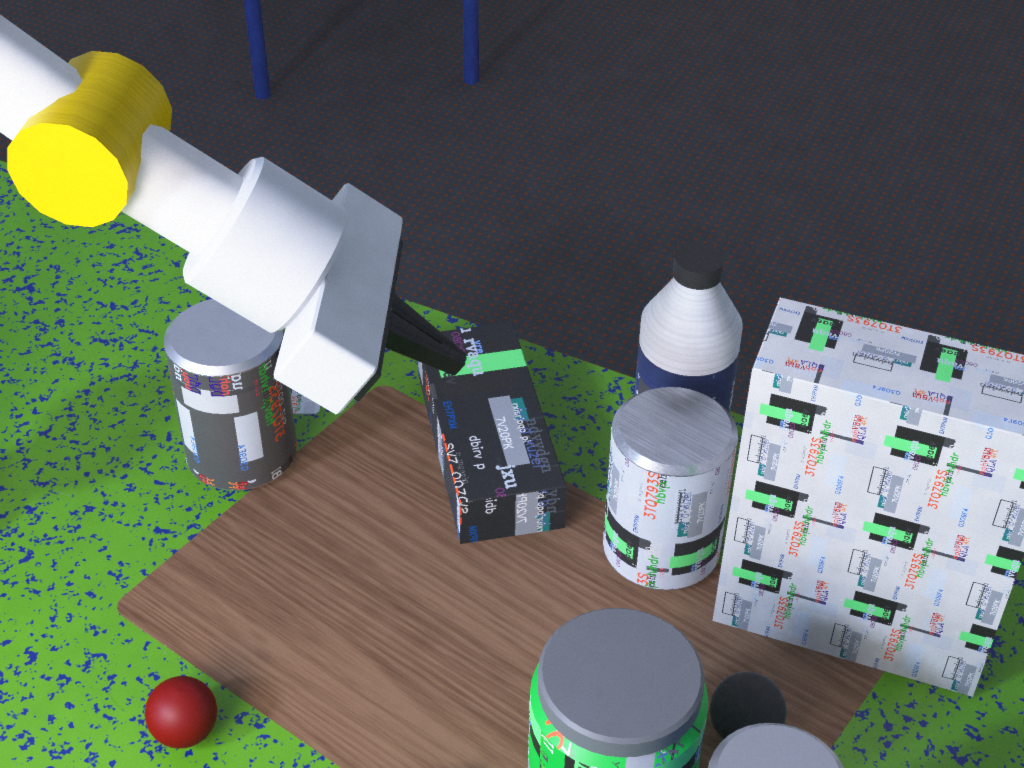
From the camera's point of view, how much farther is the can at <229, 397> than the box at <877, 495>? Answer in a sentence.
From the camera, the can at <229, 397> is more distant than the box at <877, 495> by 12.9 cm.

What's the depth to the ball at <181, 712>? Answer in a sentence.
The camera sees the ball at <181, 712> at a depth of 84.0 cm.

Give the depth of the spot at <655, 392> relative to the camera. Answer in a sentence.
The camera's distance to the spot at <655, 392> comes out to 92.2 cm.

I'm wondering how far the spot at <542, 632> is from the box at <877, 495>. Answer in a sentence.
The real-world distance between the box at <877, 495> and the spot at <542, 632> is approximately 22.6 cm.

For the log: distance between the ball at <181, 712> and the can at <229, 397>? Answer in a sentence.
The 3D distance between the ball at <181, 712> and the can at <229, 397> comes to 20.2 cm.

